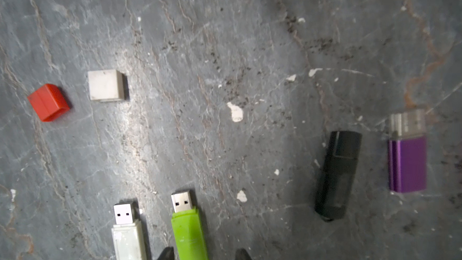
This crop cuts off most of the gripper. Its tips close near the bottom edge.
The axial distance from the jaws to the green usb drive @ column 187, row 238 is 0.019 metres.
